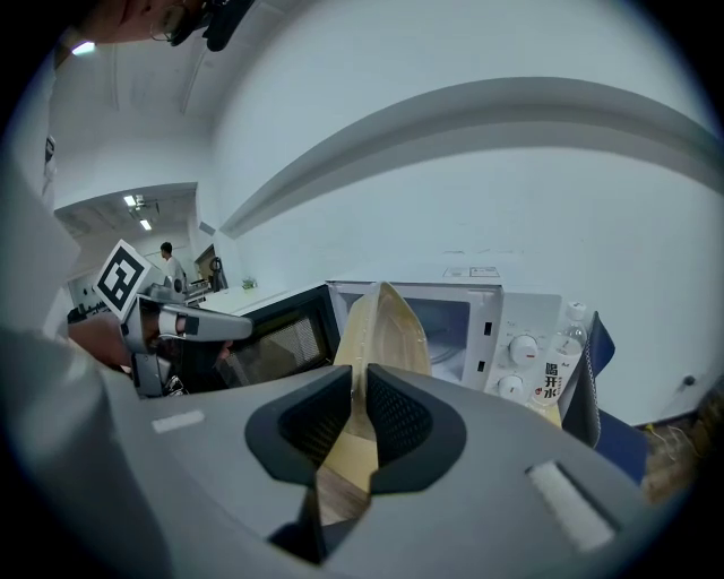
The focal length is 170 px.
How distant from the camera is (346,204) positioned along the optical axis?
781 millimetres

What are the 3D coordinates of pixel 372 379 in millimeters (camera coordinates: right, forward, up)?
(7, 96, -57)

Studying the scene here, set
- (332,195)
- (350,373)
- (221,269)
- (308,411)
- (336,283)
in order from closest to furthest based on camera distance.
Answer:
1. (308,411)
2. (350,373)
3. (336,283)
4. (332,195)
5. (221,269)

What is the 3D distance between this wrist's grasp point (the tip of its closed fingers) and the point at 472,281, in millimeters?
227

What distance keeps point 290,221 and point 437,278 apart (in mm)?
1096

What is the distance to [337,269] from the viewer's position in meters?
0.926

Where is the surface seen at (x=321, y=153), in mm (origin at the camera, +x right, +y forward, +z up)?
(-184, 662, 609)

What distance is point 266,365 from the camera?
31.5cm

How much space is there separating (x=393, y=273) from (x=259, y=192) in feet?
3.747

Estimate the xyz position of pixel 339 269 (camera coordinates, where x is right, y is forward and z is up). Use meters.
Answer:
(-0.118, 0.916, 0.085)

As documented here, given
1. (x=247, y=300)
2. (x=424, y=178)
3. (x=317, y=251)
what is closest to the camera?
(x=424, y=178)

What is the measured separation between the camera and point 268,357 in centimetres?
31.8

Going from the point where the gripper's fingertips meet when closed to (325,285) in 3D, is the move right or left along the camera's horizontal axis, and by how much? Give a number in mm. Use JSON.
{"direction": "left", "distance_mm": 78}

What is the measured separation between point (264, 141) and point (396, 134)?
2.705 ft

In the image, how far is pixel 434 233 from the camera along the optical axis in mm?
589

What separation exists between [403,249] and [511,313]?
1.745 feet

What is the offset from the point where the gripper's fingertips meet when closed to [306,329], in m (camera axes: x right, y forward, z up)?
(-0.121, 0.270, -0.049)

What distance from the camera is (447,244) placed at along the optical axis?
22.62 inches

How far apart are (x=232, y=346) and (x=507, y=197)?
0.817 meters

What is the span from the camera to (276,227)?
1.200 m

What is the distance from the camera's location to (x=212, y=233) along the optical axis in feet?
5.902

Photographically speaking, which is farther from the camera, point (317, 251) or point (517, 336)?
point (317, 251)

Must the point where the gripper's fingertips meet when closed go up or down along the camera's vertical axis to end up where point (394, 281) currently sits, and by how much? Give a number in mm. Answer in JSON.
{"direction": "up", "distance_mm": 61}

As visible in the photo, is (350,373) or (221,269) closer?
(350,373)

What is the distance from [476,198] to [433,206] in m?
0.152

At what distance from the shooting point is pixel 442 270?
321 mm

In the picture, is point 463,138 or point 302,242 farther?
point 302,242
